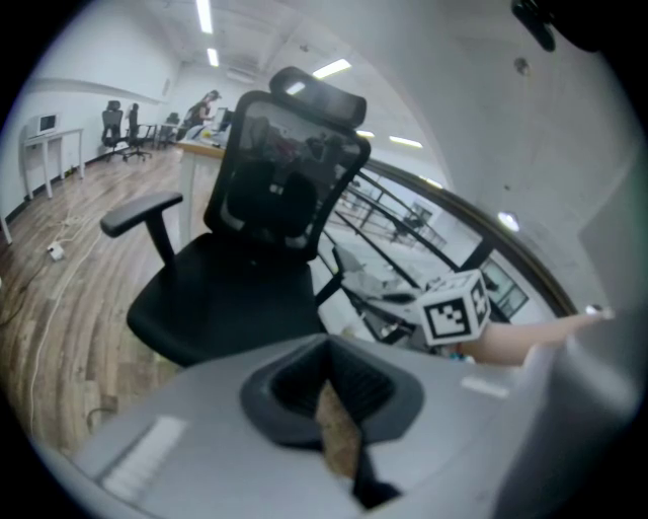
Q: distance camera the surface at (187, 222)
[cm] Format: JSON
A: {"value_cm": 53.8}
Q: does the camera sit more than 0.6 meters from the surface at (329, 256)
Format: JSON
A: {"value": true}
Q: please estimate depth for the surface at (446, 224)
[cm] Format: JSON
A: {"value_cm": 412.3}
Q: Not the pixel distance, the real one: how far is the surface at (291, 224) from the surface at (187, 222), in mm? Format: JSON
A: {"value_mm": 492}
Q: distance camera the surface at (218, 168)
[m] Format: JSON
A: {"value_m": 0.464}
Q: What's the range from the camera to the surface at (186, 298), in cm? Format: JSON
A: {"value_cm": 29.7}
